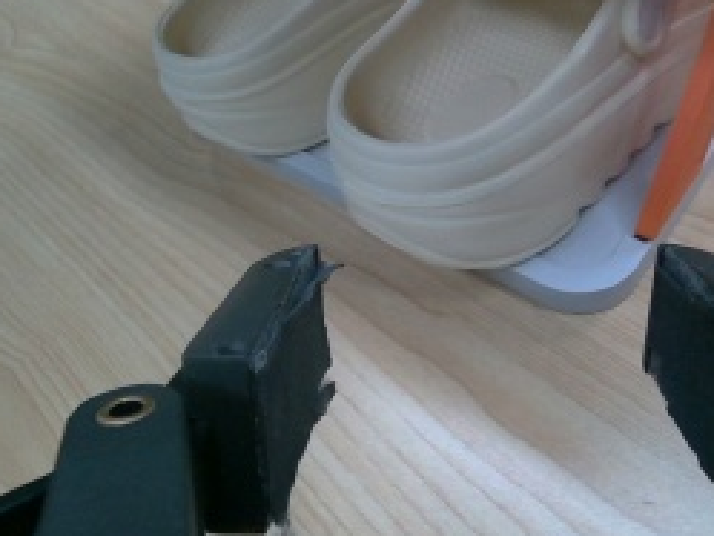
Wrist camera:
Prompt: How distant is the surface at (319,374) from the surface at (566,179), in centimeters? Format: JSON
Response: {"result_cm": 12.1}

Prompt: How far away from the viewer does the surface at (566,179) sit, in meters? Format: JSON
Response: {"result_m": 0.185}

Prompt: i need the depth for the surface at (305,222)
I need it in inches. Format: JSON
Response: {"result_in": 10.4}

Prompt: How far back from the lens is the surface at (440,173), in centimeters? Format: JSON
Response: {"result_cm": 17.4}

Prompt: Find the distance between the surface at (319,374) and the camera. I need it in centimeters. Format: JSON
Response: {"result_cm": 9.5}

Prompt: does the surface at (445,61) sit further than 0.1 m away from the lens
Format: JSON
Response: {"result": true}

